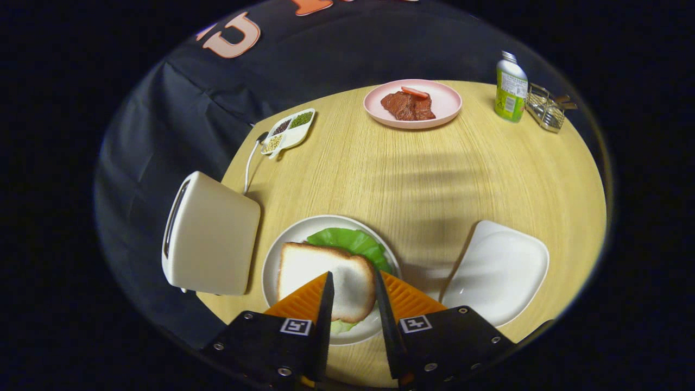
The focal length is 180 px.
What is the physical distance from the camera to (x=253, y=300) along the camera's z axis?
0.833ft

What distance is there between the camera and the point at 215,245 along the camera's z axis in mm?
214

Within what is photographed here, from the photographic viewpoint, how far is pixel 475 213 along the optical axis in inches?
7.62

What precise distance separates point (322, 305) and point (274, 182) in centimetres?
33.6

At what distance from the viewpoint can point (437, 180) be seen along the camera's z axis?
0.773ft

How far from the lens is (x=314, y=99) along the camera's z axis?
0.63m

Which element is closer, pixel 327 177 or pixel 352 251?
pixel 352 251

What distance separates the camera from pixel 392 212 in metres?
0.24

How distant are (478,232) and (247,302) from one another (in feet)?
1.37

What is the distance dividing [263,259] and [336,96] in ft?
1.79

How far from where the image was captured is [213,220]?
216mm

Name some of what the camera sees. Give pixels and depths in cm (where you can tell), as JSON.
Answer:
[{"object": "pink plate", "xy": [445, 103], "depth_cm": 28.7}, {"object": "round white plate", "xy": [288, 233], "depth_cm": 25.2}, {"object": "wire basket", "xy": [545, 108]}, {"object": "round wooden table", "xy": [423, 174], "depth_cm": 24.8}, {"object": "green bottle", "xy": [510, 87]}, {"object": "toasted bread slice", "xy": [303, 265], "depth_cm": 18.3}]

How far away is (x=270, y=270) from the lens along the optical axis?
0.24 meters

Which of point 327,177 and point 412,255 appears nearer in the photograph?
point 412,255

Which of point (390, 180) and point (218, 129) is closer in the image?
point (390, 180)

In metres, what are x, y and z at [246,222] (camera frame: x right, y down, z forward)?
(-0.193, 0.041, 0.281)

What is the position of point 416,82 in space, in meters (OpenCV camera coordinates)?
(0.162, -0.349, 0.330)

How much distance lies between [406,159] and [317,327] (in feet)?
0.90
